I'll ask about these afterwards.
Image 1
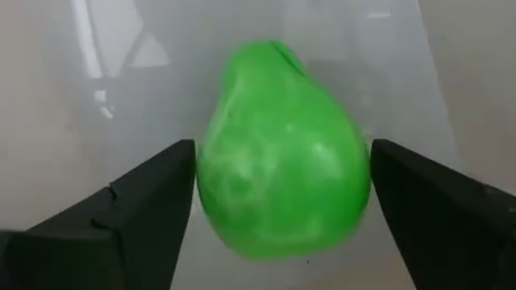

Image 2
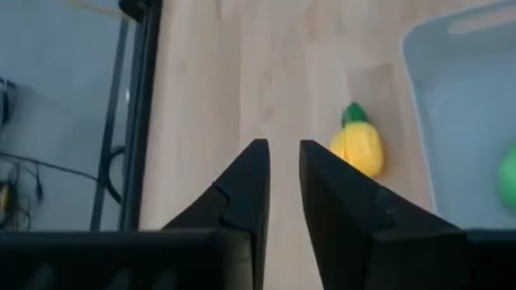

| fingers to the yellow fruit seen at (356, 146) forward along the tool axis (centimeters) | 20.0 |
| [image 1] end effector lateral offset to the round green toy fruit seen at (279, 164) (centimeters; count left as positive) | 0.4 |
